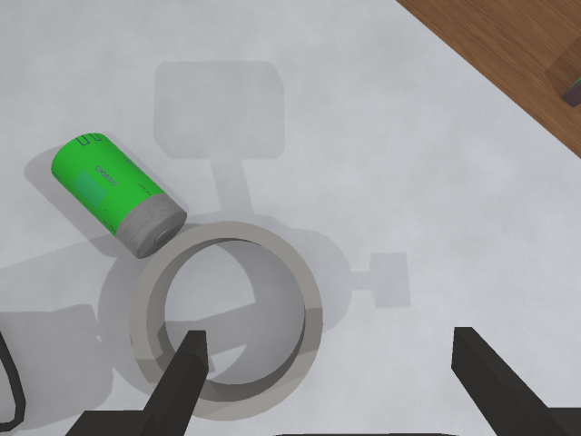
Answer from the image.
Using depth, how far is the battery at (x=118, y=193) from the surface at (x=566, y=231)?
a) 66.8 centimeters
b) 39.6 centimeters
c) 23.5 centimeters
c

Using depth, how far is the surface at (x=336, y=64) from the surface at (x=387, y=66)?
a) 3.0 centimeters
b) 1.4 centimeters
a

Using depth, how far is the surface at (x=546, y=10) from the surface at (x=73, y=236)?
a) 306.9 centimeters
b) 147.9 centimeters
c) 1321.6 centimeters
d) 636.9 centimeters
b

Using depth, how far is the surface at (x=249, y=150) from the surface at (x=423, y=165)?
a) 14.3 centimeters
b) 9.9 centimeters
b

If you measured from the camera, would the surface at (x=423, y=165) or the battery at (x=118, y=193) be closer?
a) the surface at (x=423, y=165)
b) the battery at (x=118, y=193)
b

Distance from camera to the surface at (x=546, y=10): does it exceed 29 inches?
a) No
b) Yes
b

